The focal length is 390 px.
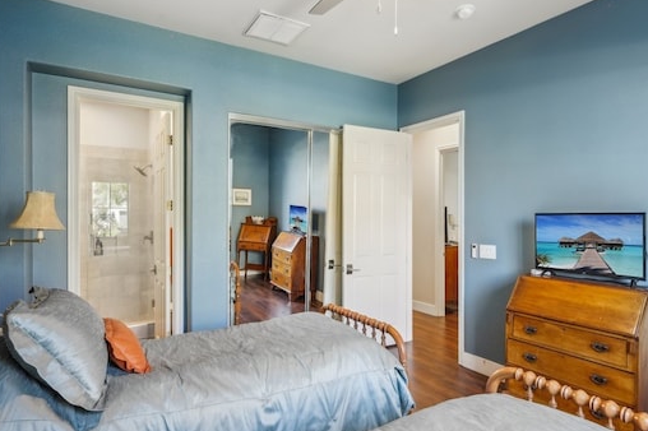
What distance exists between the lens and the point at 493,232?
3262 millimetres

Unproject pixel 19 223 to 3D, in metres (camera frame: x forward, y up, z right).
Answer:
(2.46, -0.05, -1.81)

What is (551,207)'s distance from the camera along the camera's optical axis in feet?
9.25

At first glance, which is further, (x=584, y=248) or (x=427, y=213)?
(x=427, y=213)

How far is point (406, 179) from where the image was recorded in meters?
4.19

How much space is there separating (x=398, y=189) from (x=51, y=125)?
3.05 metres

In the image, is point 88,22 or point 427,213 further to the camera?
point 427,213

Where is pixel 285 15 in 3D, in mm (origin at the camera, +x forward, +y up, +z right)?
(2932, 1486, -279)

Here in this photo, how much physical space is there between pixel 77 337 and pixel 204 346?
747mm

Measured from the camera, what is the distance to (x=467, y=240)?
3.48 m

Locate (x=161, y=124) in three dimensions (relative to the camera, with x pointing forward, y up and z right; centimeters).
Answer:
(390, 88, -157)

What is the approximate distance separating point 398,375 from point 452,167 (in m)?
4.86

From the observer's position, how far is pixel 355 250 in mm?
3840

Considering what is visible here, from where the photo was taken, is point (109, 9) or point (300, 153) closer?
point (109, 9)

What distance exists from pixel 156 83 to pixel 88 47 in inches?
18.6

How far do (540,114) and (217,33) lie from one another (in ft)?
8.78

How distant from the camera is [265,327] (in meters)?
2.37

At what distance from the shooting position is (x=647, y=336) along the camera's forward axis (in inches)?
78.8

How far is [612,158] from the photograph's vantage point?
245cm

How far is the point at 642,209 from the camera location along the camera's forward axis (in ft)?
7.52

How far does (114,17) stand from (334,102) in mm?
1957

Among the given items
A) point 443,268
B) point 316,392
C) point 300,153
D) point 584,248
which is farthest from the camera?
point 443,268

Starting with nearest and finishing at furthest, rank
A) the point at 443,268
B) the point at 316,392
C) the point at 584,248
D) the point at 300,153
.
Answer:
the point at 316,392
the point at 584,248
the point at 300,153
the point at 443,268
